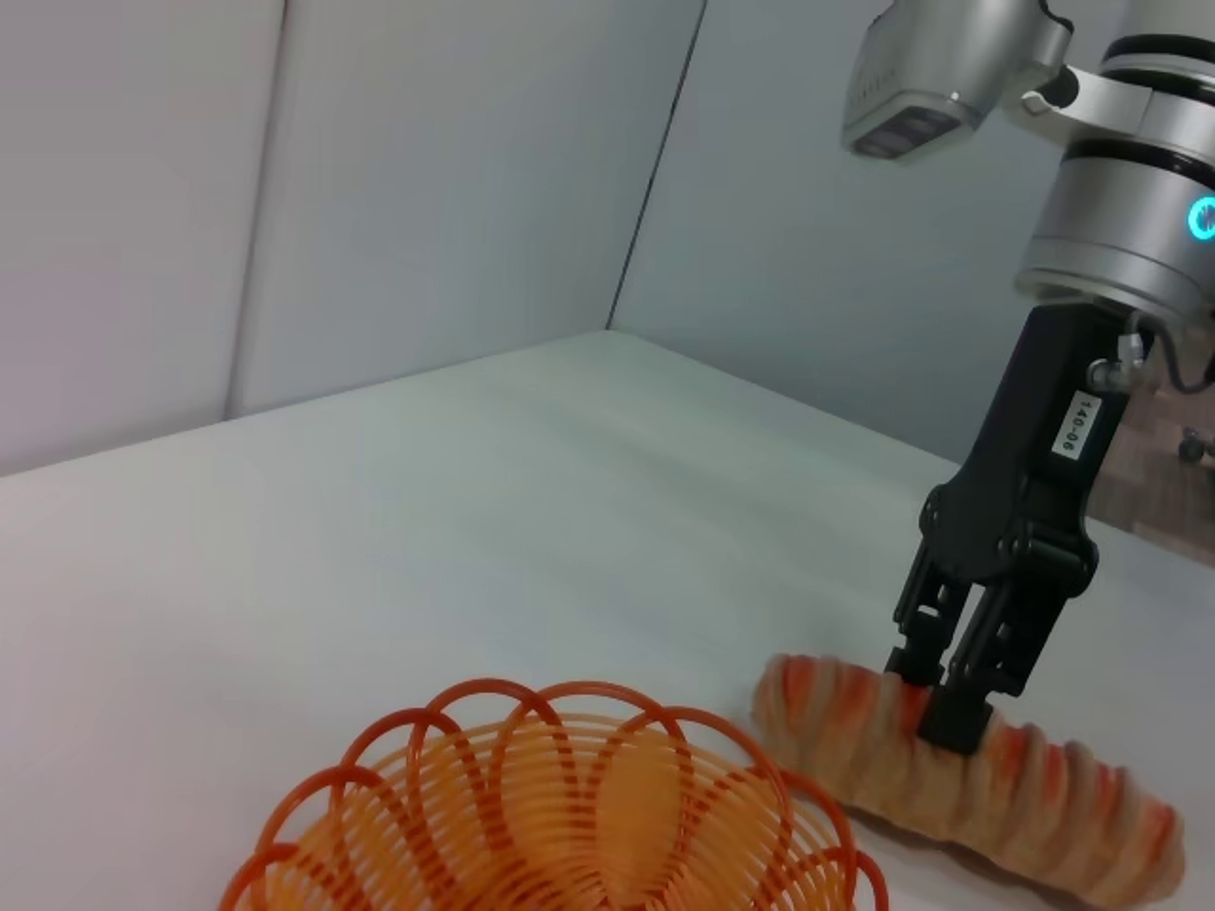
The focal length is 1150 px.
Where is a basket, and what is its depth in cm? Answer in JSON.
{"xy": [542, 807], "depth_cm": 28.7}
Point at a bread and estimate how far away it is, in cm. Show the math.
Pixel: (1065, 820)
Edge pixels: (946, 839), (998, 713)
Span in pixels = sqrt((998 - 946)**2 + (839 - 713)**2) = 136 px
Actual span ~ 4.3 cm
Distance = focal length * actual span / span in pixels = 1150 * 4.3 / 136 = 36.4 cm
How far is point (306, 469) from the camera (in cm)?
50.2
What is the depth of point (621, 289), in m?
0.851
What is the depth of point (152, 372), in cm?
48.6
